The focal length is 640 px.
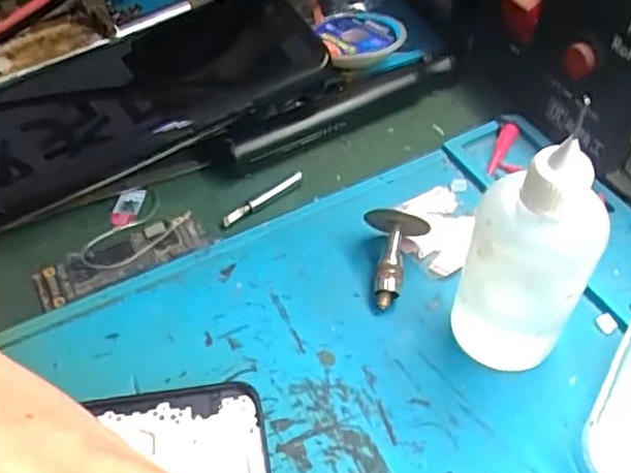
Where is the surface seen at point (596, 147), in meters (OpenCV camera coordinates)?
(0.110, -0.035, 0.251)

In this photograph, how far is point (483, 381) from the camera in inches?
8.17

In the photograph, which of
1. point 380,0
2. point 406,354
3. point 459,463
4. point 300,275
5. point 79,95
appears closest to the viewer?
point 459,463

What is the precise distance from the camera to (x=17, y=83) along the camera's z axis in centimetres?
29.4

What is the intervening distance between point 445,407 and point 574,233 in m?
0.069

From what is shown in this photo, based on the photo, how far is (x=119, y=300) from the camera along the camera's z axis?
229 mm

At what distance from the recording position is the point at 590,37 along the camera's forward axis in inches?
9.16

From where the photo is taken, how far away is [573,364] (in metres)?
0.210

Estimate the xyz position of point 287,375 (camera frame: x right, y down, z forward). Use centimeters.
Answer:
(-0.9, 4.6, 21.0)

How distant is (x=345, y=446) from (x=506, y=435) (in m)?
0.049

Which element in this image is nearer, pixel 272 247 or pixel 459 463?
pixel 459 463

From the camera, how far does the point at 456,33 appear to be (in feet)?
0.980

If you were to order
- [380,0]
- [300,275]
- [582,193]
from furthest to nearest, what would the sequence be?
[380,0]
[300,275]
[582,193]

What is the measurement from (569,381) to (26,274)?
0.198m

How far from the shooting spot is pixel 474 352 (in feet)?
0.696

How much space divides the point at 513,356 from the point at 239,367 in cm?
9.1

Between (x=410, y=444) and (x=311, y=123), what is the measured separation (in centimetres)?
13.8

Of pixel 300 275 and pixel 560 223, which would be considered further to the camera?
pixel 300 275

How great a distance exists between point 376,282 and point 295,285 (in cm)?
3.0

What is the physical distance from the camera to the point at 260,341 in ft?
0.719

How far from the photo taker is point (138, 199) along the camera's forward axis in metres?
0.264

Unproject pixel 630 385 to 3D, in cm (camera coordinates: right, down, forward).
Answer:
(9.8, 4.7, 20.0)
